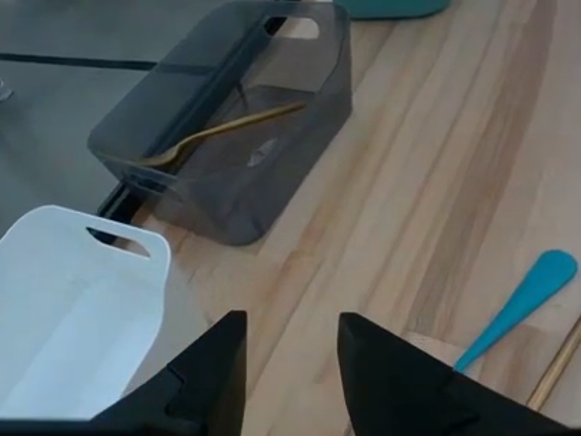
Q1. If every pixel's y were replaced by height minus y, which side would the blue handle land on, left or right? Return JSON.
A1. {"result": "right"}

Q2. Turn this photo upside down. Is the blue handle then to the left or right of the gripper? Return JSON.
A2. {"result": "left"}

